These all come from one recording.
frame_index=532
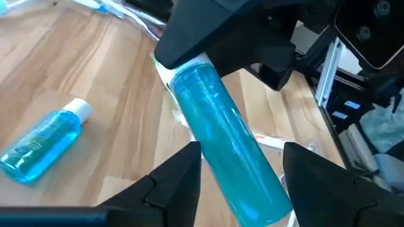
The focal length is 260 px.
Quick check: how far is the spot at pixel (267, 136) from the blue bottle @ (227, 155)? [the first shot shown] 30.9cm.
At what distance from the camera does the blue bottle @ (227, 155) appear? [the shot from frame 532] 11.1cm.
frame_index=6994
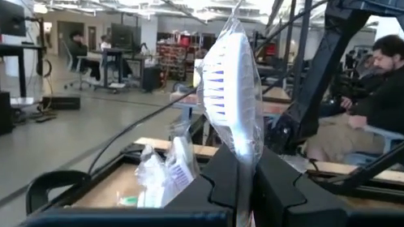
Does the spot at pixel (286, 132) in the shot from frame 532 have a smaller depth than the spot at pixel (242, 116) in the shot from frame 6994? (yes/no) No.
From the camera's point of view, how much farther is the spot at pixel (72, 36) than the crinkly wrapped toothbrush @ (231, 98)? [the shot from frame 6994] 446.5cm.
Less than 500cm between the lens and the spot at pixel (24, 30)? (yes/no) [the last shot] Yes.
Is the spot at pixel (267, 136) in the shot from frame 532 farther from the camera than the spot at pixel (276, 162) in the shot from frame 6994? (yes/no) Yes.
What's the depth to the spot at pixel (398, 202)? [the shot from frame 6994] 52.1cm.
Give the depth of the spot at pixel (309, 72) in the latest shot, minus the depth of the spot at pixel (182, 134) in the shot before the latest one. 15.7cm.
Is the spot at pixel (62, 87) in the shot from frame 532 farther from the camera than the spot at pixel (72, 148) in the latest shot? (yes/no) No.
